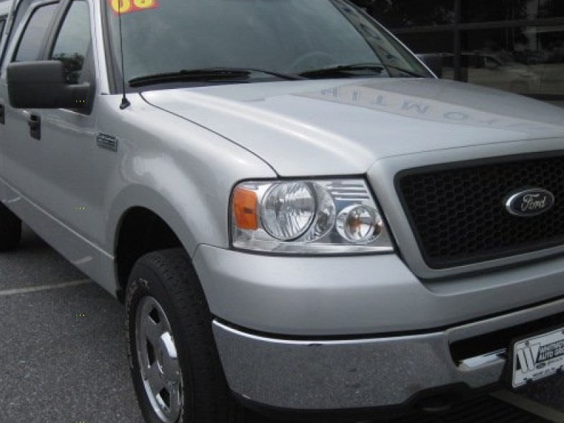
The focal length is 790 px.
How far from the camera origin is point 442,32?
1151 centimetres

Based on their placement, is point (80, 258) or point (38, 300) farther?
point (38, 300)

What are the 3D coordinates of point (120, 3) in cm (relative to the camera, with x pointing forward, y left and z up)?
(382, 77, 99)

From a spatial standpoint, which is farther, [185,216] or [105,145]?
[105,145]

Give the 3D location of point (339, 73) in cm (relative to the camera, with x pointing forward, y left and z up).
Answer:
(375, -27, 65)

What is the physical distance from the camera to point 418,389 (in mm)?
2418

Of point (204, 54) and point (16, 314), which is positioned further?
point (16, 314)

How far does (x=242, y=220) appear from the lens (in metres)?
2.46

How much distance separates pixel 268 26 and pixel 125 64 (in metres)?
0.78

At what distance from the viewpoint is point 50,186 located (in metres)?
4.20

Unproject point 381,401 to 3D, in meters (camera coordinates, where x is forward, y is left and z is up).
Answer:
(2.42, -0.31, -0.58)

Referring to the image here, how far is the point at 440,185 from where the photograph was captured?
2.51 meters

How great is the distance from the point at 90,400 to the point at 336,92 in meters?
1.76

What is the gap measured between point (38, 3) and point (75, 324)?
80.0 inches

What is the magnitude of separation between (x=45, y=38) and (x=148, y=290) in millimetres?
2291

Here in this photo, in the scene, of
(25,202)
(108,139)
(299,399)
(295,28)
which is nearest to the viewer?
(299,399)

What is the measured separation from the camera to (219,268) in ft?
8.13

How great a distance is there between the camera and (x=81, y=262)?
12.8ft

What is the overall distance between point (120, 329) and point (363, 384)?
8.10ft

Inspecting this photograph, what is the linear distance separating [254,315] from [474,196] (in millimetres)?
814

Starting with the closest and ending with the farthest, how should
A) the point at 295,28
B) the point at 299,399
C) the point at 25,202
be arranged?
the point at 299,399 → the point at 295,28 → the point at 25,202

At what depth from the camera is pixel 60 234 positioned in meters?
4.17

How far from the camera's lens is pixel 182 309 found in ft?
8.81
